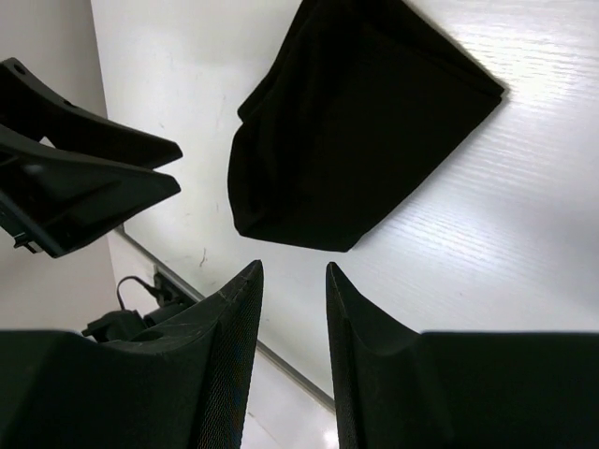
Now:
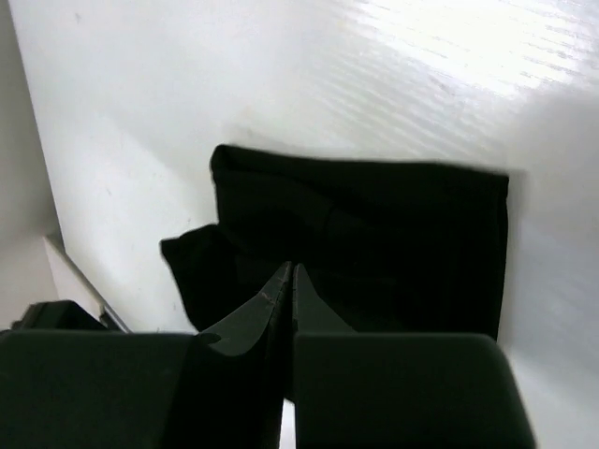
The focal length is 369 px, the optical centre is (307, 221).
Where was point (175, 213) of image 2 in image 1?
[213, 99]
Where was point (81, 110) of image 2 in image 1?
[141, 63]
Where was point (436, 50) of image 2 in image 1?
out of view
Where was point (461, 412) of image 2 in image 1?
on the gripper
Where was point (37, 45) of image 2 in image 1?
[111, 31]
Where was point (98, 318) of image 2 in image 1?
[152, 279]
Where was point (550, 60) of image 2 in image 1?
out of view
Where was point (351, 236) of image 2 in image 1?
out of view
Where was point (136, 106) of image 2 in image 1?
[181, 23]
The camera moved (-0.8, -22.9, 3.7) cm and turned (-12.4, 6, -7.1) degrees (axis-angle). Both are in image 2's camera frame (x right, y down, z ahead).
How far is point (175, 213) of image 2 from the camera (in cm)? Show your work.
In image 1: (213, 99)
Lens distortion: small
Without the rotation = (213, 99) rotated by (12.4, -6, 7.1) degrees = (181, -19)
Disparity in y = -19 − 213 = -232 px
Pixels from centre = -19 − 221 = -240 px
Depth = (focal length × move down − pixels from centre × move ahead) / disparity = (369 × (-22.9) − (-240) × 3.7) / (-232) = (-8450.1 − (-888)) / (-232) = -7562.1 / (-232) = 32.6 cm
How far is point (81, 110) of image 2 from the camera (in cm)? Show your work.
In image 1: (141, 63)
Lens distortion: small
Without the rotation = (141, 63) rotated by (12.4, -6, 7.1) degrees = (95, -84)
Disparity in y = -84 − 110 = -194 px
Pixels from centre = -84 − 221 = -305 px
Depth = (focal length × move down − pixels from centre × move ahead) / disparity = (369 × (-22.9) − (-305) × 3.7) / (-194) = (-8450.1 − (-1128.5)) / (-194) = -7321.6 / (-194) = 37.7 cm
